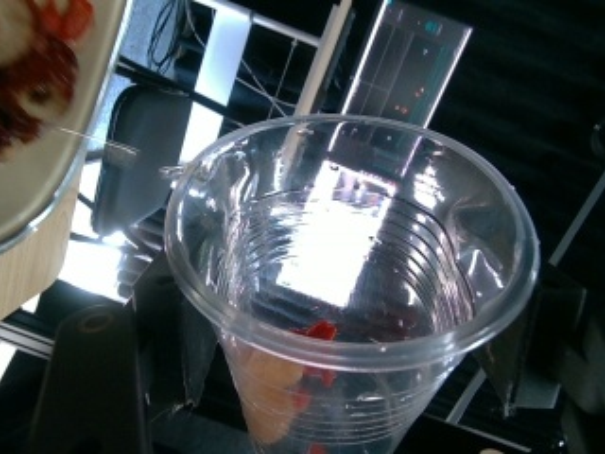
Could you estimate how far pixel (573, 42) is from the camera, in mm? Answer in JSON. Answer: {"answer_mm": 1705}
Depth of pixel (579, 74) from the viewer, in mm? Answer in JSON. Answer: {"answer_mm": 1751}
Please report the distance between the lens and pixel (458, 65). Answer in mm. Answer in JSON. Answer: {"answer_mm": 1750}
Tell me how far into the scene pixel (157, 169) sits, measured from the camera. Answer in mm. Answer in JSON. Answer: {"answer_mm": 1072}
